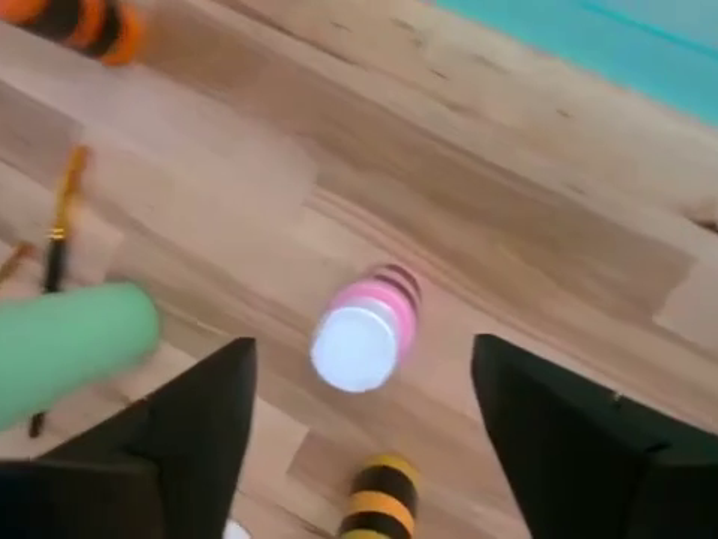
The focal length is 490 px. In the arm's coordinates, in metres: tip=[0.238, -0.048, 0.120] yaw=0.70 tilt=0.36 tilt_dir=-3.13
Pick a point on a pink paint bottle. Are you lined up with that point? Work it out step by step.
Pink paint bottle: pixel (365, 334)
Where the gripper would land: (395, 319)
Offset right in the image ≈ -0.008 m
Offset up in the image ≈ -0.005 m
Image right, in the arm's axes = (cos(yaw), sin(yaw)) = (cos(0.70), sin(0.70)) = (0.765, 0.644)
Image up, in the arm's axes = (-sin(yaw), cos(yaw)) = (-0.644, 0.765)
Move = offset right × image right + offset up × image up = -0.008 × (0.765, 0.644) + (-0.005) × (-0.644, 0.765) = (-0.003, -0.009) m
New position = tip + move = (0.238, -0.048) + (-0.003, -0.009) = (0.235, -0.057) m
Distance to move = √((-0.003)² + (-0.009)²) = 0.009 m
Lined up (within 0.02 m)? 0.009 < 0.02, so yes
